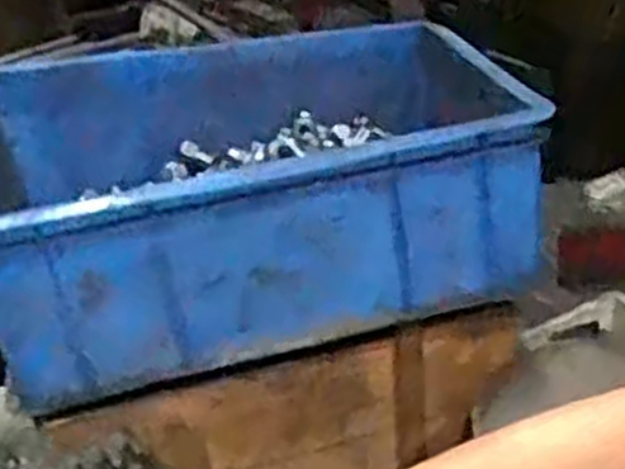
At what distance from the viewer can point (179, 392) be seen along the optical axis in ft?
2.280

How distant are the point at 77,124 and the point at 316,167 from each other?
34.5cm

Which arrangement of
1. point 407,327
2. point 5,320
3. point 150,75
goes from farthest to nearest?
point 150,75 → point 407,327 → point 5,320

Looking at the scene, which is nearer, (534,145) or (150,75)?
(534,145)

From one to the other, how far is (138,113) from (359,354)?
324mm

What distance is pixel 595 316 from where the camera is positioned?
935 millimetres

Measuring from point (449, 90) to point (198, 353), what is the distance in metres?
0.363

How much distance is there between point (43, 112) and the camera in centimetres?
90.1

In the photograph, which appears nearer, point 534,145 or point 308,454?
point 534,145

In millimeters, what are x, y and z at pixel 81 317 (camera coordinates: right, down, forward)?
(-146, 56, 666)

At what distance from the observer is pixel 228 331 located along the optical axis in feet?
2.300

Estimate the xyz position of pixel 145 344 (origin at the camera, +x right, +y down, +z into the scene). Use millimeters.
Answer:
(-111, 76, 688)

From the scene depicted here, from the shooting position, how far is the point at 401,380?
0.752 metres

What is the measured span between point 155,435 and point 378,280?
19.1 centimetres

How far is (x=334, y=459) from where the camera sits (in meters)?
0.777

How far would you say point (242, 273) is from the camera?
0.681 metres

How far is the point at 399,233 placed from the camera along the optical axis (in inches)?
26.92

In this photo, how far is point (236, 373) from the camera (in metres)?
0.698

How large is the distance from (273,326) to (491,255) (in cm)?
16.6

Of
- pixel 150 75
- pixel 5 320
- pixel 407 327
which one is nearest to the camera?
pixel 5 320

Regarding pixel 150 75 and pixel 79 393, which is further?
pixel 150 75

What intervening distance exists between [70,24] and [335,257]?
77.8 centimetres

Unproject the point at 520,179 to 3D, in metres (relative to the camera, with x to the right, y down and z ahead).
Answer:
(0.149, -0.040, 0.684)
